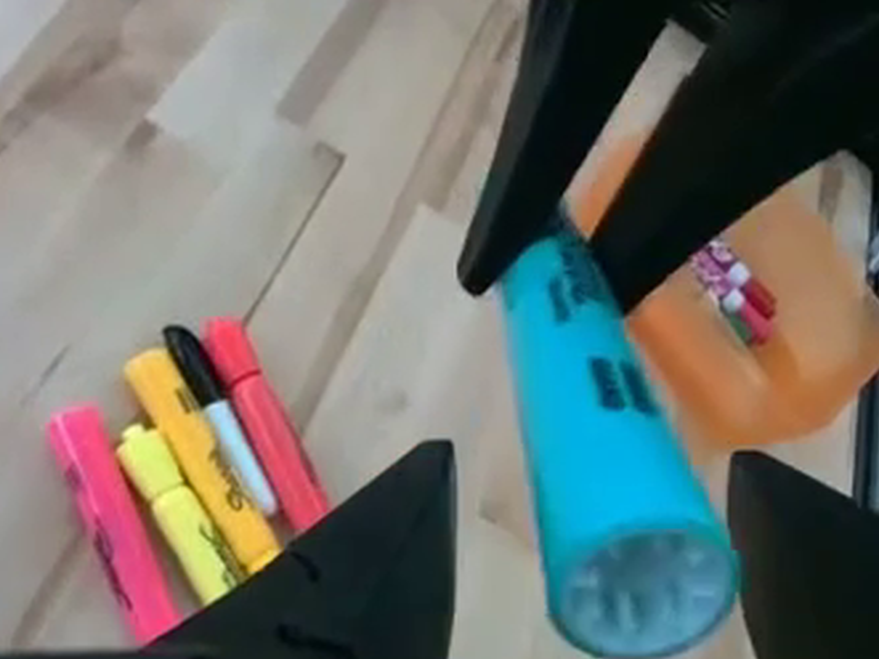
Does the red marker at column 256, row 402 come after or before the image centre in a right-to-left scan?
after

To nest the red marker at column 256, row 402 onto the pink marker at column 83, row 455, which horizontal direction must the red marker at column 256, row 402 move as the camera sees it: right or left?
left

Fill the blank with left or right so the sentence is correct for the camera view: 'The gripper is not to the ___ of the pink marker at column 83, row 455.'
left

